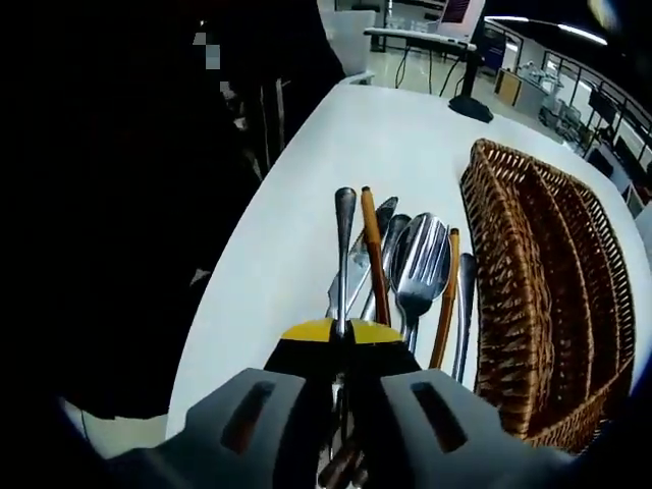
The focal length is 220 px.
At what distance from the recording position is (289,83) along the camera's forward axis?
0.397 metres

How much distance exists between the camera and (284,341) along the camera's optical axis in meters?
0.086

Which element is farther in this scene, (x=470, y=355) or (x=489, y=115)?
(x=489, y=115)

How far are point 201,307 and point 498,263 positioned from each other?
209 mm

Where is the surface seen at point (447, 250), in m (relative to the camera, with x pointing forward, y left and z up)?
(0.142, -0.080, -0.016)

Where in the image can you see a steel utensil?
(342, 255)

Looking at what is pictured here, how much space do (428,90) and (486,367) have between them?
11.490 feet

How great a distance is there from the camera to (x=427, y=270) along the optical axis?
0.136 metres

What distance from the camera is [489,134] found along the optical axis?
28.8cm

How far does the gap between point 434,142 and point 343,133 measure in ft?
0.406

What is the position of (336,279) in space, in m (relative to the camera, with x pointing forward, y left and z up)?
(0.139, 0.000, -0.034)

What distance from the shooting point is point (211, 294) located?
130 mm

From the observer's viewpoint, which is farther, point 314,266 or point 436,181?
point 436,181

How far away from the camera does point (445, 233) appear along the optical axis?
0.474 ft

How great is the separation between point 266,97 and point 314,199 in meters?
0.364

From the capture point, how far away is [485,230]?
14.2 cm

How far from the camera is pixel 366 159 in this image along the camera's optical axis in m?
0.221
